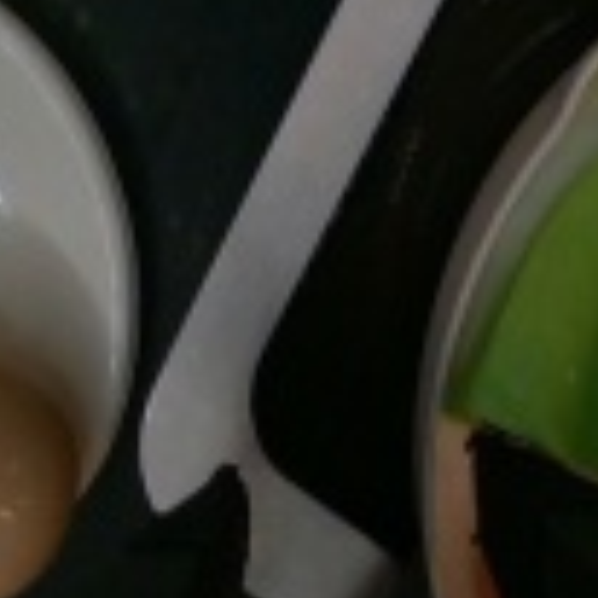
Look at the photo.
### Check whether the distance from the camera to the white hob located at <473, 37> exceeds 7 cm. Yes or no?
Yes.

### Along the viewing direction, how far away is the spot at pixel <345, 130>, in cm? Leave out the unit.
16.3

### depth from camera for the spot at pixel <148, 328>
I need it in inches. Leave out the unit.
8.2

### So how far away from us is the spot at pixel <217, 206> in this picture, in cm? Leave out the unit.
20.1

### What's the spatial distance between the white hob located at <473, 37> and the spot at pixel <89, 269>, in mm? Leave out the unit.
85

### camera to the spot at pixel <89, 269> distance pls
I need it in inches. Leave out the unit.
7.5

